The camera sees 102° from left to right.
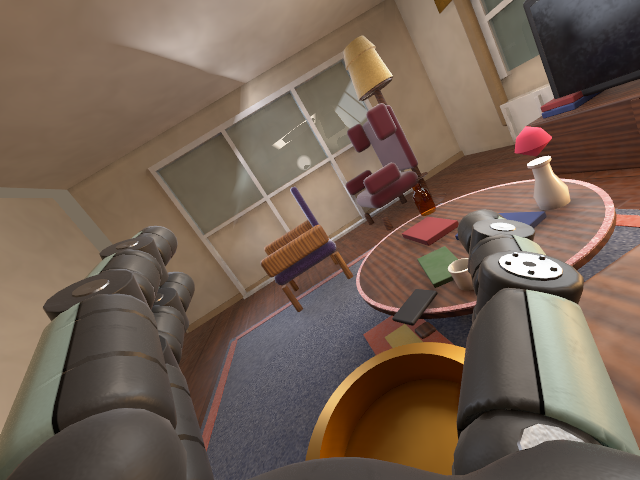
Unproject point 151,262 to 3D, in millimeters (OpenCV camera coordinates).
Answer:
(-73, 10, 113)

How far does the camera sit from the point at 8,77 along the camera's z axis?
1.764 metres

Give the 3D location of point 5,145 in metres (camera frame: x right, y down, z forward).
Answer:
(-2.758, -0.829, 2.289)

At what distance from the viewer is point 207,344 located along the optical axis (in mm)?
3265

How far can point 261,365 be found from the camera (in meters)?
2.091

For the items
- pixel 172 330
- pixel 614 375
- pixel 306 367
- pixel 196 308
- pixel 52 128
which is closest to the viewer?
pixel 172 330

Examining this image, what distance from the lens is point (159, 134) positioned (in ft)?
12.205

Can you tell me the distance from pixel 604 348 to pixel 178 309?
0.356 m

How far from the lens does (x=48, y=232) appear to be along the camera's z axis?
3.290 metres

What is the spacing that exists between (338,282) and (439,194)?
178.3cm

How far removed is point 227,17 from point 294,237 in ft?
7.247

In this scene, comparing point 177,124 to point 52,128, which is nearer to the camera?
point 52,128

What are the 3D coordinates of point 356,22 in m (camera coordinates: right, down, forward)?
(0.545, -3.248, 3.899)

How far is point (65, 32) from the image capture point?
1708 mm

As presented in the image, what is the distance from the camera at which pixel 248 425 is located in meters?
1.575

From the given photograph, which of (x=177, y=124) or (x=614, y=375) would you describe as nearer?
(x=614, y=375)

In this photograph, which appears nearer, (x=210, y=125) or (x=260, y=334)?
(x=260, y=334)

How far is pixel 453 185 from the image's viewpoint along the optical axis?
343.3 centimetres

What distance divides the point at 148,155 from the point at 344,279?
3330 mm

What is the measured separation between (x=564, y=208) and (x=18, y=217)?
4912 mm

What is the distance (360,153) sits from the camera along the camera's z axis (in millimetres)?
4219

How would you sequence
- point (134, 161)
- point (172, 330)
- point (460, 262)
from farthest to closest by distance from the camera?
point (134, 161)
point (460, 262)
point (172, 330)

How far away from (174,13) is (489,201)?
8.751ft
